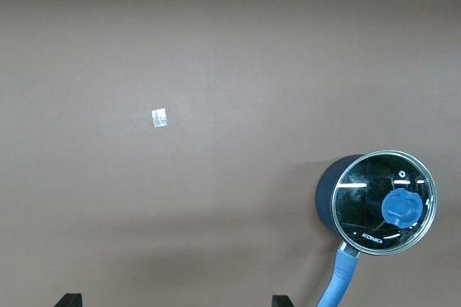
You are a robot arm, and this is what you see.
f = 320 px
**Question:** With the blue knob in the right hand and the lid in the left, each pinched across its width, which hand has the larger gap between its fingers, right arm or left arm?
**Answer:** left arm

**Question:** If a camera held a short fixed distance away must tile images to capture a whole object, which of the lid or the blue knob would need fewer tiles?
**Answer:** the blue knob

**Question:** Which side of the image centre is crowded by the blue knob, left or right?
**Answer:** right

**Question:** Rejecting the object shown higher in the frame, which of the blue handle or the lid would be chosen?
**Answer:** the blue handle

